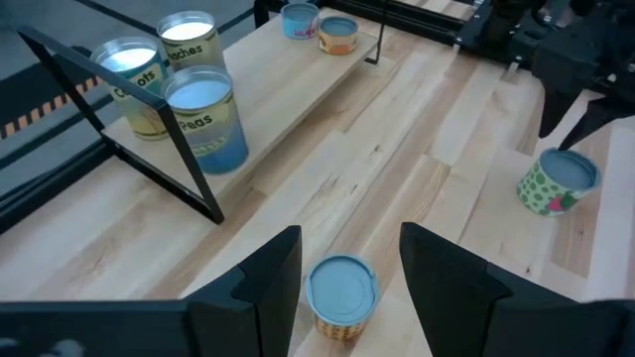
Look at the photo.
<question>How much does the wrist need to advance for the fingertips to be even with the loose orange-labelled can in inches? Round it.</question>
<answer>5 inches</answer>
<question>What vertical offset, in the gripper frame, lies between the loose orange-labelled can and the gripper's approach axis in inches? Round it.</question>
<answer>Down by 5 inches</answer>
